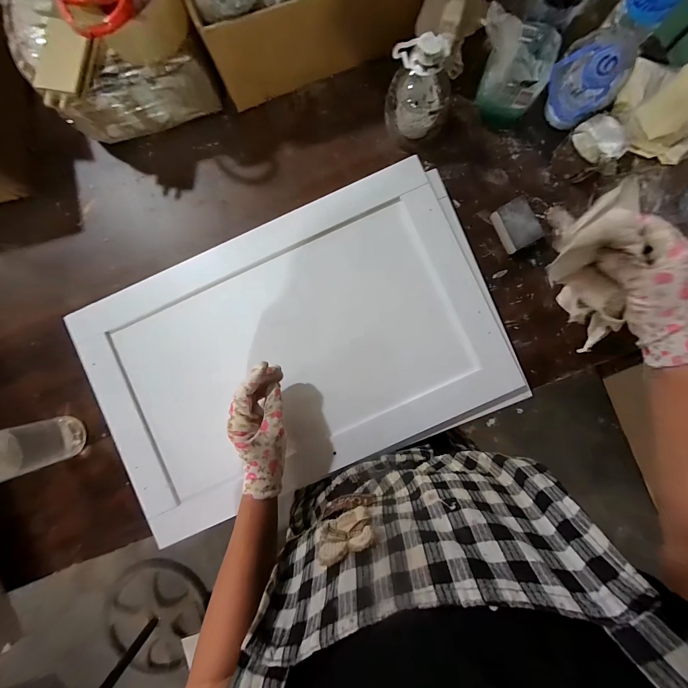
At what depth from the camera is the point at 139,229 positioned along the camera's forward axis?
473 mm

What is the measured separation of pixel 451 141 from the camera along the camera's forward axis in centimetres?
45.4

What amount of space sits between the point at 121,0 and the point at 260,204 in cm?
23.2

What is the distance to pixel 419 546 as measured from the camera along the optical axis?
20.5cm

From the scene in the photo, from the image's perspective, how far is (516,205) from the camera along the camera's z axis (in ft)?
1.41

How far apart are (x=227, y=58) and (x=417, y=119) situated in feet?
0.86

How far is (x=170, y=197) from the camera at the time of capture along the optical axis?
47.1 cm

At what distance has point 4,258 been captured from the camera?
17.82 inches

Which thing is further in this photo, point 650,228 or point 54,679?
point 54,679

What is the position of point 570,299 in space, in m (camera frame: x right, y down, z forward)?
(0.253, -0.050, 0.332)

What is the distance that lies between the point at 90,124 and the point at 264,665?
0.64 metres

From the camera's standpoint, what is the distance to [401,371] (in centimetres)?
42.1

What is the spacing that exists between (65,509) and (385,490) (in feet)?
1.72

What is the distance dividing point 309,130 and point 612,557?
58.4 centimetres

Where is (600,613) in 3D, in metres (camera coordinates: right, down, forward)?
(0.135, 0.142, 0.156)

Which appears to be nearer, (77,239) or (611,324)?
(611,324)

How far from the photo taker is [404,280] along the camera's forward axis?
0.41 m

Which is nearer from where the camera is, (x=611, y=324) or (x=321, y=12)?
(x=611, y=324)

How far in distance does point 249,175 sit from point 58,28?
24.5 cm

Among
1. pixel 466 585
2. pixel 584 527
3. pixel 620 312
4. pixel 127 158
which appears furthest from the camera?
pixel 127 158

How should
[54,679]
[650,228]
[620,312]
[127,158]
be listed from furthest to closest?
[54,679] > [127,158] > [620,312] > [650,228]

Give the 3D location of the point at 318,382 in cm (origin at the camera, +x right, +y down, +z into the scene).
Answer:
(-3.5, 5.5, 41.6)

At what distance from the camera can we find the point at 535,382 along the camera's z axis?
1.464 feet
